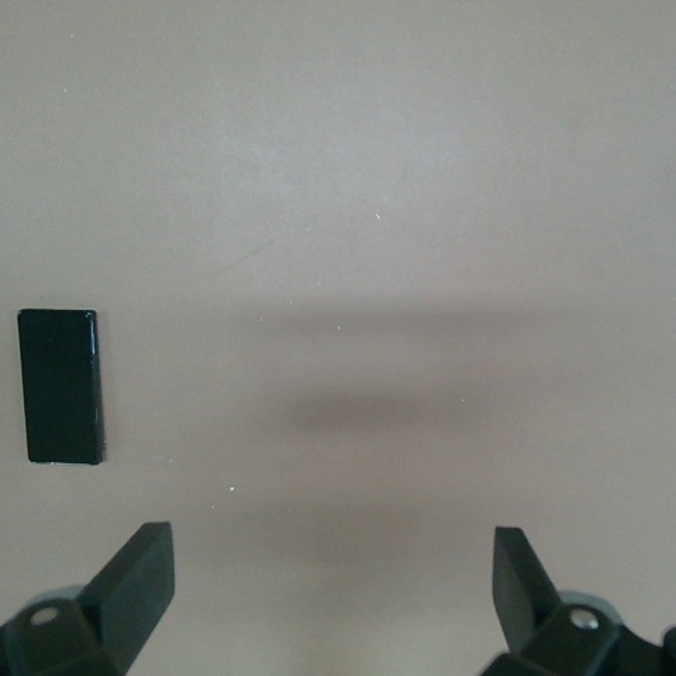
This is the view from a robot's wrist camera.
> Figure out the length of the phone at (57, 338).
159 millimeters
